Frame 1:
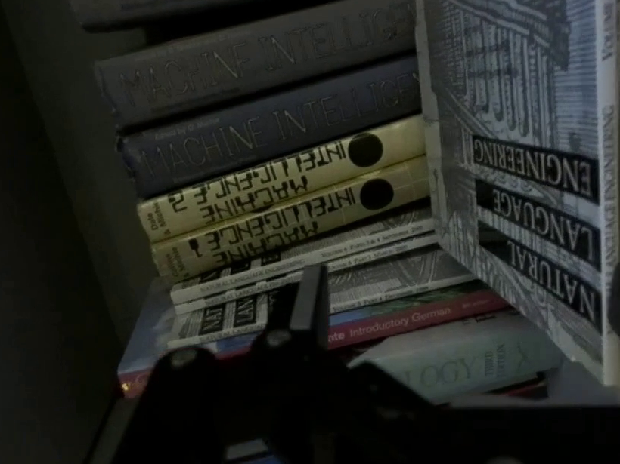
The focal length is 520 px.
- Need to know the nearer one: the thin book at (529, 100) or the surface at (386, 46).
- the thin book at (529, 100)
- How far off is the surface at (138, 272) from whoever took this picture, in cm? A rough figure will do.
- 52cm
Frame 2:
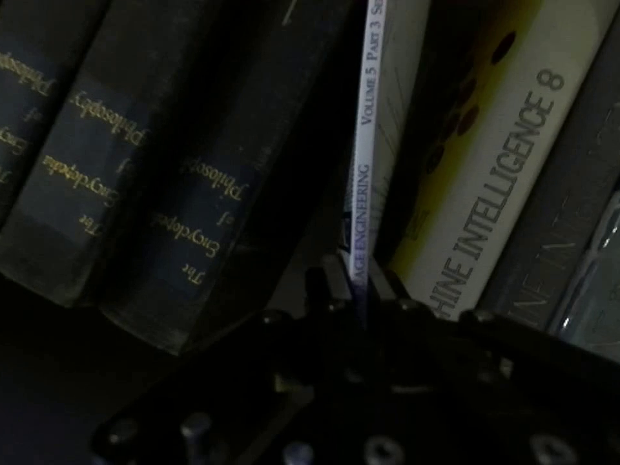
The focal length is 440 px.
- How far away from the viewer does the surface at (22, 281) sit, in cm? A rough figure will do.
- 17cm
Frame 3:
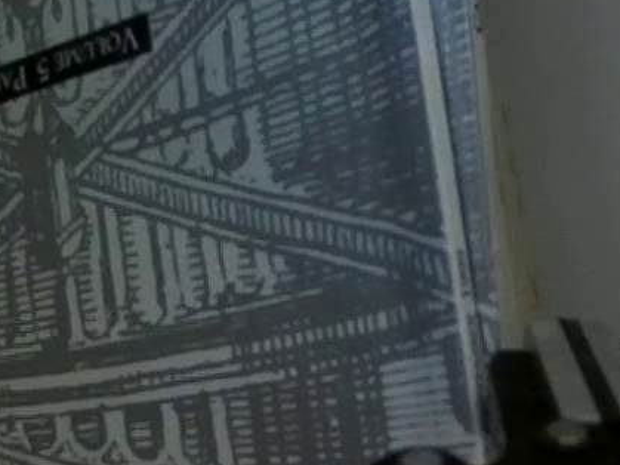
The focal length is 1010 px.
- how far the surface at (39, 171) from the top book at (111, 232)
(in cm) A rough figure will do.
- 2cm
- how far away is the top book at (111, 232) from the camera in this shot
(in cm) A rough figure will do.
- 20cm
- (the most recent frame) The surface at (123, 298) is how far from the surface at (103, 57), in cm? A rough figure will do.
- 5cm
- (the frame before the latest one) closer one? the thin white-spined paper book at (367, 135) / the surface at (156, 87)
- the thin white-spined paper book at (367, 135)
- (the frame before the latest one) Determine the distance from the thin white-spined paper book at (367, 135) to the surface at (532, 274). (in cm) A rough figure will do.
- 16cm
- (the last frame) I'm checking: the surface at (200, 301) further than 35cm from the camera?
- no
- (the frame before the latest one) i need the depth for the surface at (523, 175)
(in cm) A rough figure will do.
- 25cm
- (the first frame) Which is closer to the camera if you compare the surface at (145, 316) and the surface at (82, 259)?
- the surface at (145, 316)
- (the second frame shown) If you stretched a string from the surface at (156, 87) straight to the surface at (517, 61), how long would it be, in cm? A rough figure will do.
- 20cm
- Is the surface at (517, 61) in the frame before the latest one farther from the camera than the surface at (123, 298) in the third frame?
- yes
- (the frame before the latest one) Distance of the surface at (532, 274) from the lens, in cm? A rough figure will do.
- 26cm
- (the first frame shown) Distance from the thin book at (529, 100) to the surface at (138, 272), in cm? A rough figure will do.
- 42cm
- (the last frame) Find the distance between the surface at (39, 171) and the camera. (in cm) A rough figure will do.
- 21cm
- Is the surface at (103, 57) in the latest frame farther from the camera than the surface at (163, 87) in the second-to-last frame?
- yes
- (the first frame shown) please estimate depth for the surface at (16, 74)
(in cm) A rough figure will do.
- 44cm
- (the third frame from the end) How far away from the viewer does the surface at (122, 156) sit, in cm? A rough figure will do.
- 33cm
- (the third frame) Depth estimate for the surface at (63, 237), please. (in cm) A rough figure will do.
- 21cm
